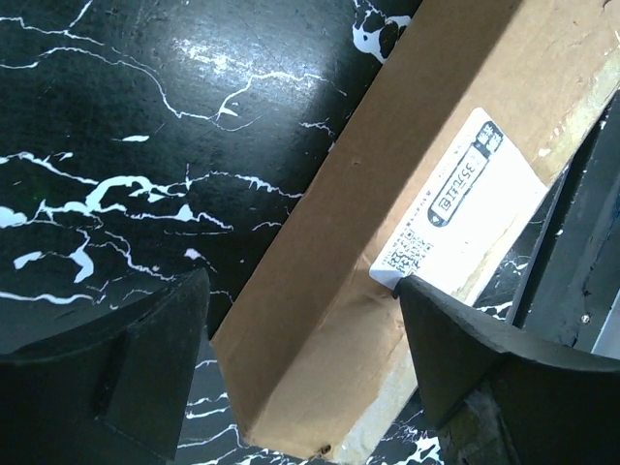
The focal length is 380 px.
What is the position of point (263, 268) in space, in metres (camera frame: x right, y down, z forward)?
(-0.025, 0.017, 0.198)

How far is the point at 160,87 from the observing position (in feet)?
0.53

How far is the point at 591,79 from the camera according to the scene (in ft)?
0.51

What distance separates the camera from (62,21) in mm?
141

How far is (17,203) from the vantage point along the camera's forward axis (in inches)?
6.02

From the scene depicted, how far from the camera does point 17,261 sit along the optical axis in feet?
0.52

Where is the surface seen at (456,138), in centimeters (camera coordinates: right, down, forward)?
(5.4, -3.6, 13.9)

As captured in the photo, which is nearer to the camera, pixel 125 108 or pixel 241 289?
pixel 125 108

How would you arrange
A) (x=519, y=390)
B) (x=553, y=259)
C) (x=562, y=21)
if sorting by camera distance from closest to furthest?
(x=519, y=390) → (x=562, y=21) → (x=553, y=259)

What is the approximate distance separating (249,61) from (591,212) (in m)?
0.30

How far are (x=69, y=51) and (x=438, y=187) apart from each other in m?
0.15

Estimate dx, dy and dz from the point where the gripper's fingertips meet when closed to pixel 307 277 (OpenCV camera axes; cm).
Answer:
(0.0, -0.1, 1.4)

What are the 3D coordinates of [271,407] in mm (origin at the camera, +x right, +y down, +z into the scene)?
(-15, 67, 147)

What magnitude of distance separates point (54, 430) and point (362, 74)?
0.620ft

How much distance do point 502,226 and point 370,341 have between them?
7.6cm

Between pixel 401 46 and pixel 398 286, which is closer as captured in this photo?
pixel 398 286

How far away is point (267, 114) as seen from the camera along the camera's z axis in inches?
7.16

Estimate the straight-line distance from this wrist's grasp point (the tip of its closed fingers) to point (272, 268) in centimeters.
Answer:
4.5

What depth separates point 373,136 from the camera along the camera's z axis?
0.562ft

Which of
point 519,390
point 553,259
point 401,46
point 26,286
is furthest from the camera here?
point 553,259

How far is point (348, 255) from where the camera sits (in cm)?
14.7

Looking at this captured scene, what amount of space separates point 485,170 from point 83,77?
0.538 feet

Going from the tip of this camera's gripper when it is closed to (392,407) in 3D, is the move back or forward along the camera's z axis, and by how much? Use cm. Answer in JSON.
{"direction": "forward", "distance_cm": 2.2}

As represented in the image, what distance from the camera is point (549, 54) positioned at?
0.14 metres

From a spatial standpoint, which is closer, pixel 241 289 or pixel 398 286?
pixel 398 286

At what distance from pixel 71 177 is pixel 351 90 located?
0.450ft

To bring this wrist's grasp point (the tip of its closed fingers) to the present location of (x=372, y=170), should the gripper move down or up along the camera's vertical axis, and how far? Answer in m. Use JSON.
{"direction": "up", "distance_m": 0.047}
